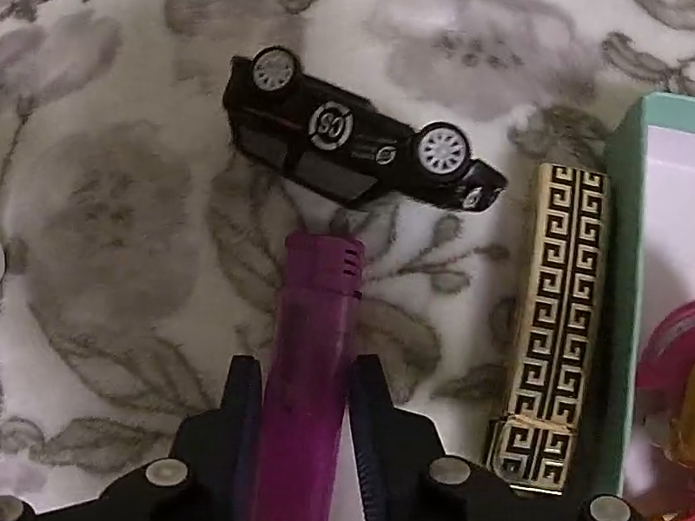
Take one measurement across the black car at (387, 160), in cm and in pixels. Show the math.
Physical size ~ 7.0 cm
Opposite edges: (226, 86), (490, 207)
Size in the image = sqrt((490 - 226)**2 + (207 - 86)**2) = 290 px
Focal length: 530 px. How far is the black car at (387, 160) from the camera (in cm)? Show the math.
Depth = focal length * physical size / size in the image = 530 * 7.0 / 290 = 12.8 cm
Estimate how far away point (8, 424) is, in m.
0.14
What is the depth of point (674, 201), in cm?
12.7
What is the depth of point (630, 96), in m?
0.14
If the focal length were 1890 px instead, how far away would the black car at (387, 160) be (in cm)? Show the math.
Depth = focal length * physical size / size in the image = 1890 * 7.0 / 290 = 45.6 cm
